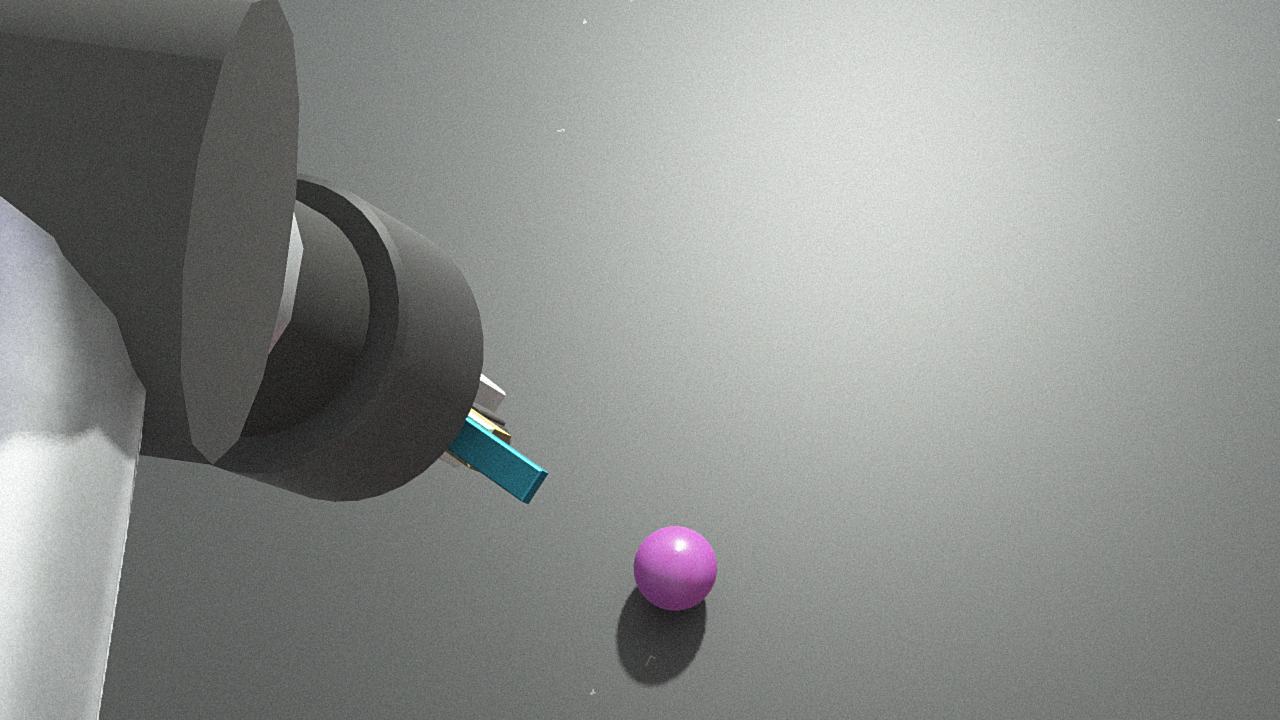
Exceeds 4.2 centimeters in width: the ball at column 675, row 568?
no
